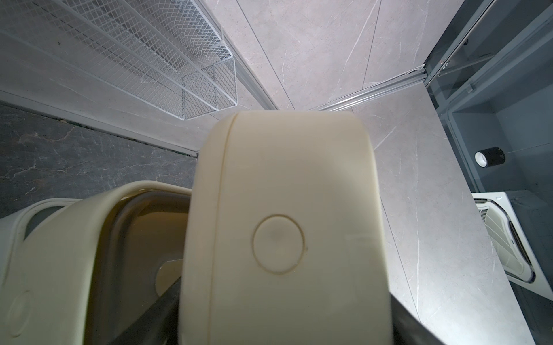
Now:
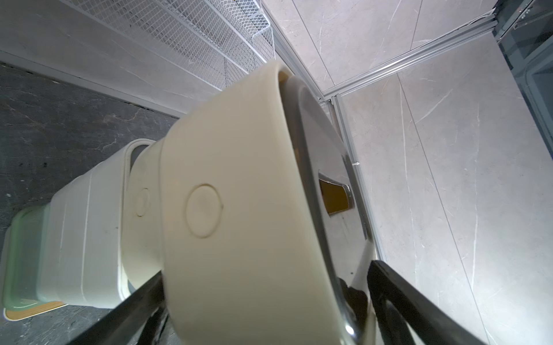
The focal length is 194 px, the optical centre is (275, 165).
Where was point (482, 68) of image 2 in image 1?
[417, 111]
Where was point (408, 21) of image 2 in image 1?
[360, 65]
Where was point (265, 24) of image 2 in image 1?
[227, 55]
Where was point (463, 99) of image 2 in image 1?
[404, 136]
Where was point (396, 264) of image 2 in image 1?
hidden
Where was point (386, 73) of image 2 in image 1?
[343, 107]
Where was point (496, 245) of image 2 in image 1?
[434, 267]
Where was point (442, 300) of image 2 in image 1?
hidden
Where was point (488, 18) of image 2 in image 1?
[420, 71]
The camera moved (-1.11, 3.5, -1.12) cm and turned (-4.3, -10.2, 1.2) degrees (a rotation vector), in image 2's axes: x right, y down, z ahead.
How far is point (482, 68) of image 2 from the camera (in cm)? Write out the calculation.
In image 1: (417, 111)
Lens distortion: small, but non-square pixels can throw off triangulation
Depth ≈ 57.4 cm
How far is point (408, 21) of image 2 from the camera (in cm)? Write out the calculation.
In image 1: (360, 65)
Lens distortion: small, but non-square pixels can throw off triangulation
Depth ≈ 51.5 cm
